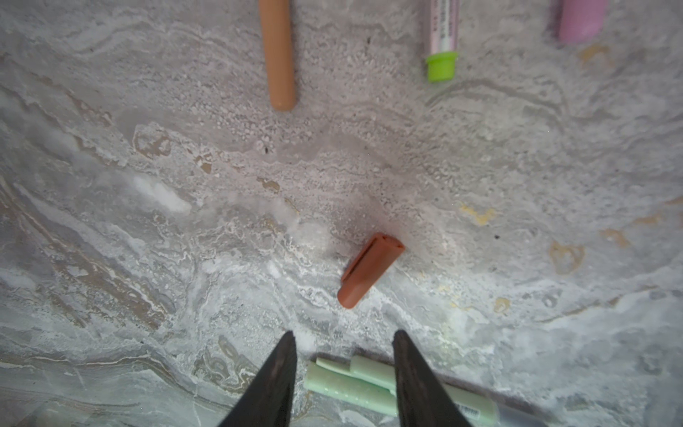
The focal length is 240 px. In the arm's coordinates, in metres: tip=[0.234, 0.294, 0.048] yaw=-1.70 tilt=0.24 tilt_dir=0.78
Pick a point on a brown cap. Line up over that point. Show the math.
Brown cap: at (369, 269)
Going straight down, the gripper lands at: (351, 298)
Error right in the image: about 0.009 m
Error up in the image: about 0.016 m
Image right, in the arm's axes = (cos(yaw), sin(yaw)) = (cos(-1.70), sin(-1.70)) = (-0.129, -0.992)
Image up, in the arm's axes = (-sin(yaw), cos(yaw)) = (0.992, -0.129)
Move = error right * image right + error up * image up = 0.009 * (-0.129, -0.992) + 0.016 * (0.992, -0.129) = (0.015, -0.011) m
New position = tip + move = (0.234, 0.294) + (0.015, -0.011) = (0.249, 0.283) m
Length of the move = sqrt(0.015^2 + (-0.011)^2) = 0.019 m
Lined up before moving (within 0.02 m)? 0.019 < 0.02, so yes
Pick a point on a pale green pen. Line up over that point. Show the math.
Pale green pen: at (477, 408)
Going straight down, the gripper lands at: (351, 298)
Error right in the image: about 0.070 m
Error up in the image: about -0.062 m
Image right, in the arm's axes = (cos(yaw), sin(yaw)) = (cos(-1.70), sin(-1.70)) = (-0.129, -0.992)
Image up, in the arm's axes = (-sin(yaw), cos(yaw)) = (0.992, -0.129)
Move = error right * image right + error up * image up = 0.070 * (-0.129, -0.992) + (-0.062) * (0.992, -0.129) = (-0.071, -0.061) m
New position = tip + move = (0.234, 0.294) + (-0.071, -0.061) = (0.163, 0.233) m
Length of the move = sqrt((-0.071)^2 + (-0.061)^2) = 0.094 m
Lined up before moving (within 0.02 m)? 0.094 >= 0.02, so no
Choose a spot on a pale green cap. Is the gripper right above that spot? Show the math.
Pale green cap: at (347, 388)
Going straight down, the gripper lands at: (351, 298)
Error right in the image: about -0.001 m
Error up in the image: about -0.061 m
Image right, in the arm's axes = (cos(yaw), sin(yaw)) = (cos(-1.70), sin(-1.70)) = (-0.129, -0.992)
Image up, in the arm's axes = (-sin(yaw), cos(yaw)) = (0.992, -0.129)
Move = error right * image right + error up * image up = -0.001 * (-0.129, -0.992) + (-0.061) * (0.992, -0.129) = (-0.060, 0.009) m
New position = tip + move = (0.234, 0.294) + (-0.060, 0.009) = (0.174, 0.303) m
Length of the move = sqrt((-0.060)^2 + 0.009^2) = 0.061 m
Lined up (within 0.02 m)? 0.061 >= 0.02, so no
